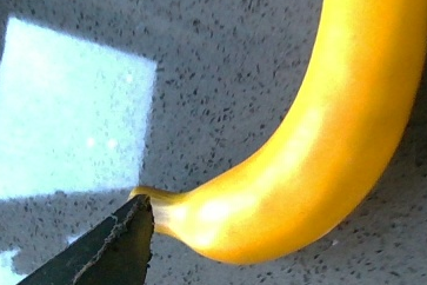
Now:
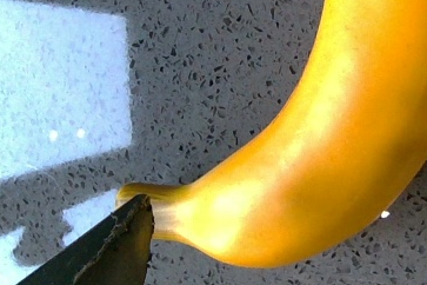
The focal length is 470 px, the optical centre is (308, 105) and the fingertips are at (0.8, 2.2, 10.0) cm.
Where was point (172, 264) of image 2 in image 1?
[161, 260]
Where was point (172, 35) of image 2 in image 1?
[196, 79]
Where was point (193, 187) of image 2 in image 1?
[190, 193]
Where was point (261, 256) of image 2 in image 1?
[238, 252]
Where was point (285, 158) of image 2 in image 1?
[266, 171]
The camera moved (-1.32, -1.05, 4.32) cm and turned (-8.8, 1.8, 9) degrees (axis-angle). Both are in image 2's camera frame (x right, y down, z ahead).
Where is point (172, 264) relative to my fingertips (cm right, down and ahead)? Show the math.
Match in image 1: (161, 260)
Lens distortion: small
With the camera's turn undone = (161, 260) rotated by (8.8, -1.8, -9) degrees = (171, 206)
Parallax in y = 206 - 264 = -58 px
Pixels from centre = 206 - 105 = 101 px
Depth = (focal length * move down - pixels from centre * move ahead) / parallax = (470 * (-1.05) - 101 * 4.32) / (-58) = (-493.5 - 436.32) / (-58) = -929.82 / (-58) = 16.0 cm
Right of the camera = (x - centre x) * depth / focal length = (172 - 308) * 16.0 / 470 = -4.6 cm
Down from the camera = (y - centre y) * depth / focal length = (264 - 105) * 16.0 / 470 = 5.4 cm
Offset = (right, down, depth) - fingertips = (-4.6, 5.4, 16.0) - (0.8, 2.2, 10.0) = (-5.4, 3.2, 6.0) cm
Between the fingers? no
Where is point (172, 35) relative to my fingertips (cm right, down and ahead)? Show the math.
Match in image 1: (196, 79)
Lens distortion: small
With the camera's turn undone = (196, 79) rotated by (8.8, -1.8, -9) degrees = (170, 25)
Parallax in y = 25 - 35 = -10 px
Pixels from centre = 25 - 105 = -80 px
Depth = (focal length * move down - pixels from centre * move ahead) / parallax = (470 * (-1.05) - (-80) * 4.32) / (-10) = (-493.5 - (-345.6)) / (-10) = -147.9 / (-10) = 14.8 cm
Right of the camera = (x - centre x) * depth / focal length = (172 - 308) * 14.8 / 470 = -4.3 cm
Down from the camera = (y - centre y) * depth / focal length = (35 - 105) * 14.8 / 470 = -2.2 cm
Offset = (right, down, depth) - fingertips = (-4.3, -2.2, 14.8) - (0.8, 2.2, 10.0) = (-5.1, -4.4, 4.8) cm
Between the fingers? no
